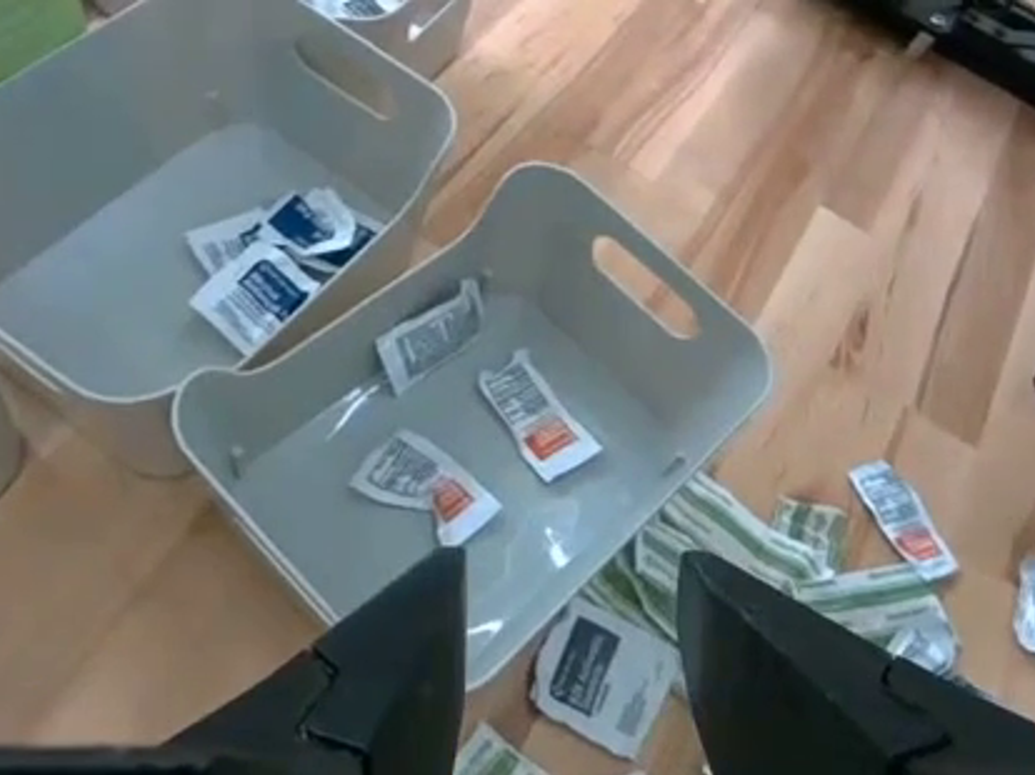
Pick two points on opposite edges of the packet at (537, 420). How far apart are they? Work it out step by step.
Physical span ≈ 5.6 cm
Opposite edges: (500, 371), (573, 466)
Span in the image = √((573 − 500)² + (466 − 371)²) = 120 px
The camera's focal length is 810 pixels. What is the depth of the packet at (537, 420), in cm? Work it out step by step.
Depth = focal length × physical span / span in the image = 810 × 5.6 / 120 = 37.8 cm
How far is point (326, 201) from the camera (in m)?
0.387
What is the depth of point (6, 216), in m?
0.332
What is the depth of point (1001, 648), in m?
0.371
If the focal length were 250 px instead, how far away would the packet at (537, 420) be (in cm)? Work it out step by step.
Depth = focal length × physical span / span in the image = 250 × 5.6 / 120 = 11.7 cm
